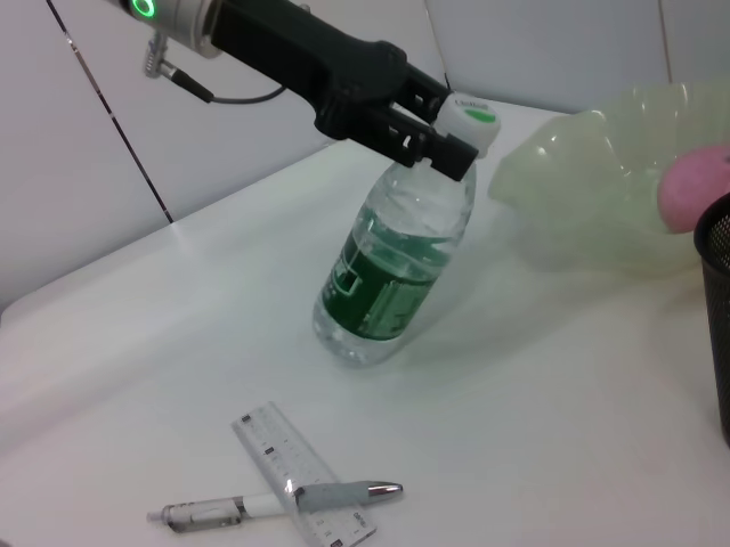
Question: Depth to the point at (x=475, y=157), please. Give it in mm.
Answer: 354mm.

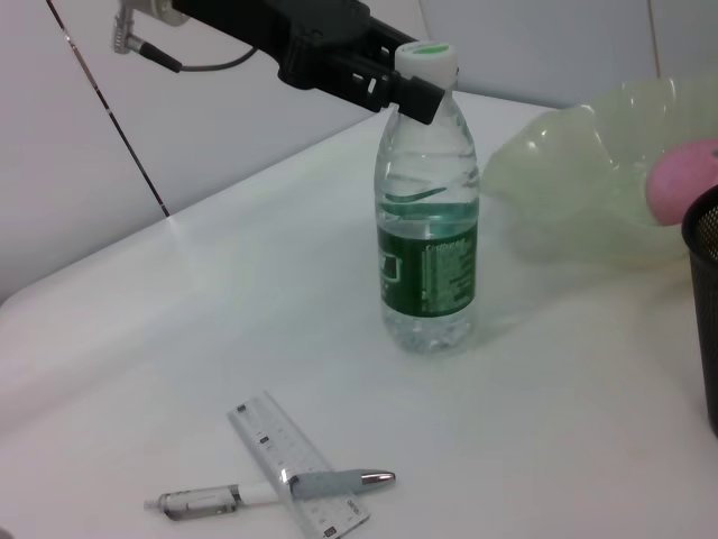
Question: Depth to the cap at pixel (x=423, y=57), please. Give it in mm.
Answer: 336mm.

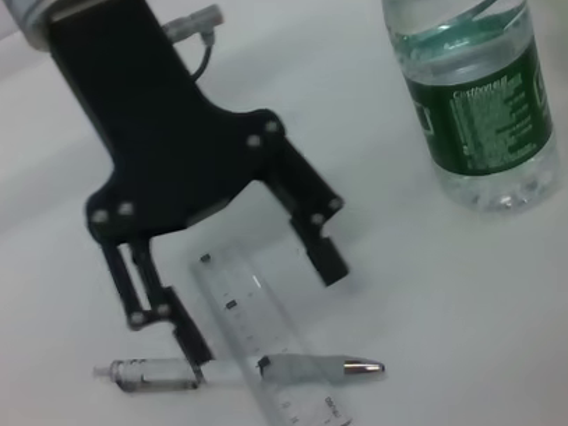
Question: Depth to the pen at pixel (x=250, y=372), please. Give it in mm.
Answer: 385mm.

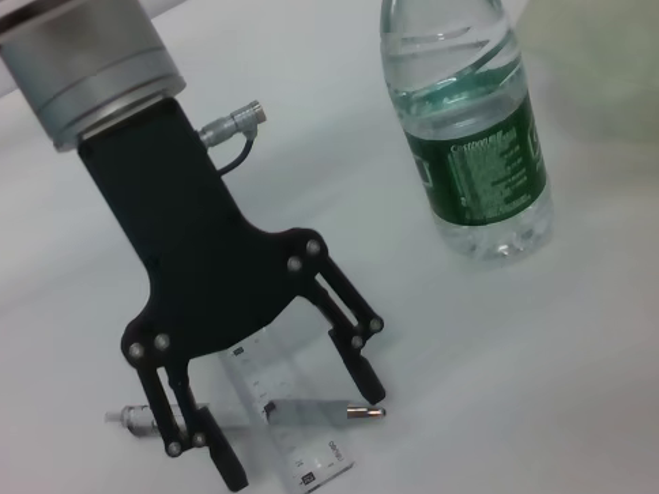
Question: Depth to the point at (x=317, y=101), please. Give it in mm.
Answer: 590mm.

